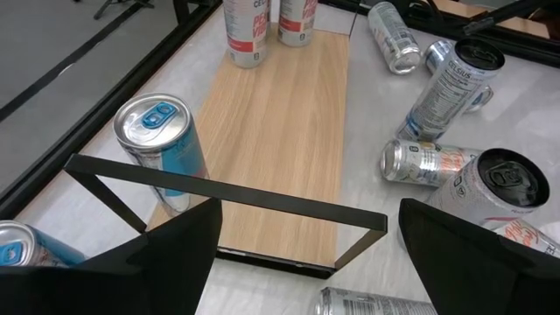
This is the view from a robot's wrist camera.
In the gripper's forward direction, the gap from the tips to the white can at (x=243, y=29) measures 316 mm.
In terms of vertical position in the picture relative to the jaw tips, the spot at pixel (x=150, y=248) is further down.
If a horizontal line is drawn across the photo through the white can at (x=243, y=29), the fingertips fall below it.
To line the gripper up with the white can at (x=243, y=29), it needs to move 63 mm left.
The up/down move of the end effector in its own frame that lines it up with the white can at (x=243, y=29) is 91 mm up.
